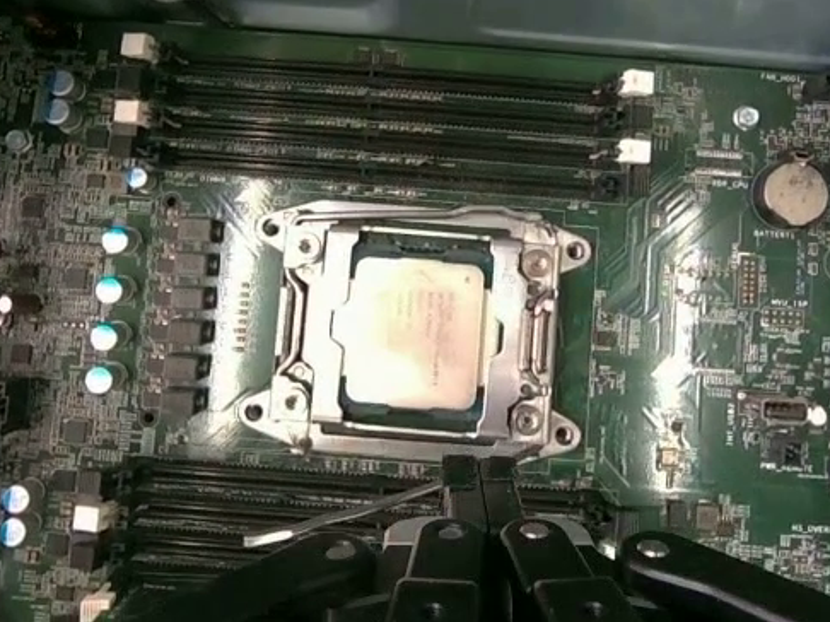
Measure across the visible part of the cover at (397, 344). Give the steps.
Real size ≈ 7.5 cm
Edge pixels: (391, 458), (405, 208)
Size in the image = √((405 − 391)² + (458 − 208)²) = 250 px
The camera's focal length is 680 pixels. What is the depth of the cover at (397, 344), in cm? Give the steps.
Depth = focal length × real size ÷ size in the image = 680 × 7.5 ÷ 250 = 20.4 cm
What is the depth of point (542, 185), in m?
0.206
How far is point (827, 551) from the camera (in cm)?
20.3
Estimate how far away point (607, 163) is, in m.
0.204
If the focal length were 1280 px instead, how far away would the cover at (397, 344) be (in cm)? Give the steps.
Depth = focal length × real size ÷ size in the image = 1280 × 7.5 ÷ 250 = 38.4 cm
